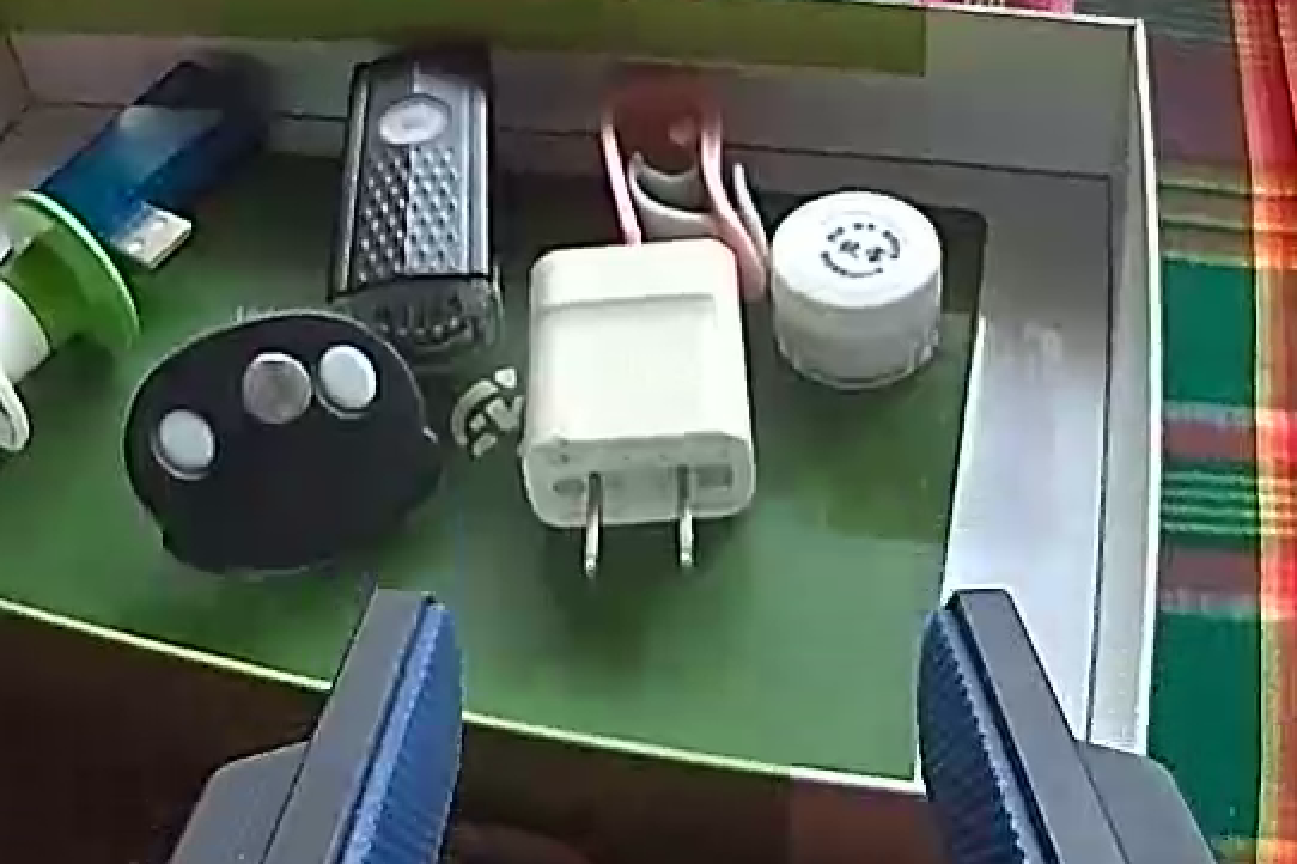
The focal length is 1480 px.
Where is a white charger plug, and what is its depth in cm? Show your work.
Position in the image: (640, 384)
Edge pixels: (622, 246), (642, 527)
Apparent size = √((642 - 622)² + (527 - 246)²) = 282 px
Actual size ≈ 4.4 cm
Distance from the camera = focal length × actual size / apparent size = 1480 × 4.4 / 282 = 23.1 cm
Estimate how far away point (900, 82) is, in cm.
25.9
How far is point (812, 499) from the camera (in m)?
0.219
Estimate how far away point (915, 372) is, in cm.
23.5
